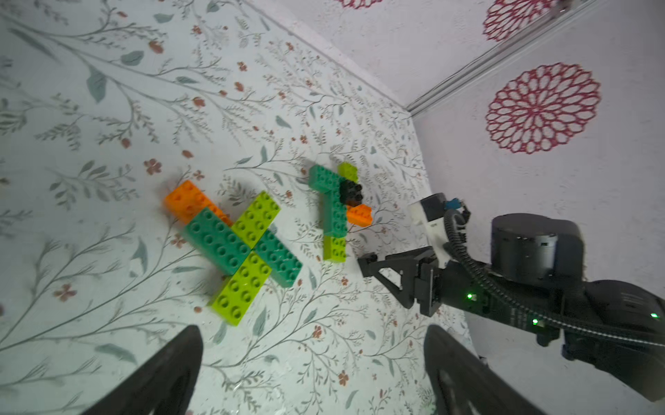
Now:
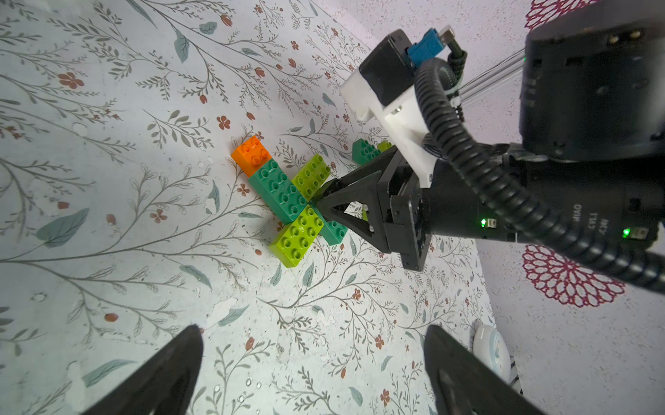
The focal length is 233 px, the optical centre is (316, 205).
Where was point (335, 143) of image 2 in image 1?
[291, 169]
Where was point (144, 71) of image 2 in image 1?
[45, 119]
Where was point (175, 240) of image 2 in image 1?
[87, 317]
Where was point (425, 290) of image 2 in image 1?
[393, 310]
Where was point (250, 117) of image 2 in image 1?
[187, 155]
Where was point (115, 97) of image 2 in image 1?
[3, 156]
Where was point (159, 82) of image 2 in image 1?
[66, 131]
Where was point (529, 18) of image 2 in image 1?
[486, 25]
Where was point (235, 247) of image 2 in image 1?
[168, 309]
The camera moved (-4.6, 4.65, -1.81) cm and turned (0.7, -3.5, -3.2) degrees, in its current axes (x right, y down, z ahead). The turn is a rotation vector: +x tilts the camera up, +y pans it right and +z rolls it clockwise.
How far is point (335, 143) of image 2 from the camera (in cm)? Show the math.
In image 1: (291, 169)
Lens distortion: small
With the camera's turn undone = (291, 169) rotated by (-0.7, 3.5, 3.2) degrees = (307, 171)
Parallax in x = 307 - 335 = -28 px
Pixels from centre = 307 - 316 = -9 px
Depth = (focal length * move right - pixels from centre * move ahead) / parallax = (233 * (-4.6) - (-9) * (-1.81)) / (-28) = (-1071.8 - 16.29) / (-28) = -1088.09 / (-28) = 38.9 cm
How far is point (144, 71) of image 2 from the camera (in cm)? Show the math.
In image 1: (45, 119)
Lens distortion: small, but non-square pixels can throw off triangulation
Depth by eye ≈ 23.4 cm
